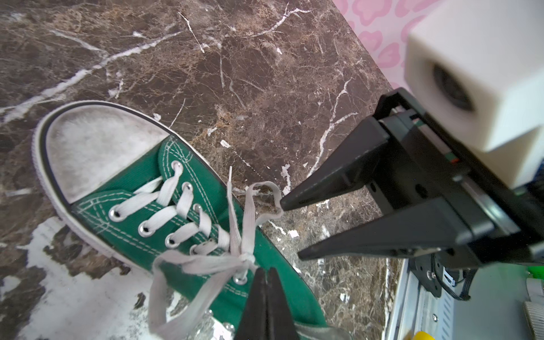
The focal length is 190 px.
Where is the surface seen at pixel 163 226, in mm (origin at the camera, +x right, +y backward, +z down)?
(-67, -126, 35)

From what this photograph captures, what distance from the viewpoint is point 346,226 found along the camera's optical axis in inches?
10.30

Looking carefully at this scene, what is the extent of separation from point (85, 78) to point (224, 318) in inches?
8.37

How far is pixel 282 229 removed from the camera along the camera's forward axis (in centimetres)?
21.2

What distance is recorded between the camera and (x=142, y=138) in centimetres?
13.5

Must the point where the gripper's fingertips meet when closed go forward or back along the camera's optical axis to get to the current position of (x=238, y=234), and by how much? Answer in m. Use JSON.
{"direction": "forward", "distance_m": 0.042}

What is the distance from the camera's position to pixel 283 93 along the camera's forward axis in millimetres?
279

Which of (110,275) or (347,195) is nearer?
(110,275)

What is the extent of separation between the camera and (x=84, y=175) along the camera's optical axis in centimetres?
11.2

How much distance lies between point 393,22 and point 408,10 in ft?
0.105

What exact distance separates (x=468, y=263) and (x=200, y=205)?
0.546 feet

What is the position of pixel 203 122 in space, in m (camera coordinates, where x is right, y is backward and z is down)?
(-0.065, -0.204, -0.048)

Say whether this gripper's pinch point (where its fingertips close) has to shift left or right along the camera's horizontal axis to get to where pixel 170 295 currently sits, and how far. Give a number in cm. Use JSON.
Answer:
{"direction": "left", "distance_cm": 7.1}

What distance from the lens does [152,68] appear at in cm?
19.4

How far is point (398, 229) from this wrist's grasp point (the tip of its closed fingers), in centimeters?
7.2

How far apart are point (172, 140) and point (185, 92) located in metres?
0.078

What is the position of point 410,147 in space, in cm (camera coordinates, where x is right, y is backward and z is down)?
(8.2, -10.6, -1.2)

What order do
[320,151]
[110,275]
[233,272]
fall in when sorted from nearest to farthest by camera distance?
[233,272], [110,275], [320,151]

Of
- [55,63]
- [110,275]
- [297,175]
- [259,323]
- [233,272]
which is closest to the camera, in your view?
[259,323]

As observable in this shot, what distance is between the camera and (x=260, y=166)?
22.2cm

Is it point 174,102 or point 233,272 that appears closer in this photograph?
point 233,272

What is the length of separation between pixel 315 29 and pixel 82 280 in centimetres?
47.3

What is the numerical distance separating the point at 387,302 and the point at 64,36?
0.448 m

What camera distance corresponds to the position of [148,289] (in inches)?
5.59

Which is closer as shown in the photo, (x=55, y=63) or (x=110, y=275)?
(x=110, y=275)

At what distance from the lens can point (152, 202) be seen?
0.408 feet

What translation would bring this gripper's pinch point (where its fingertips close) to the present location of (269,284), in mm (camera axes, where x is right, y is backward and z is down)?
(3, 14, -6)
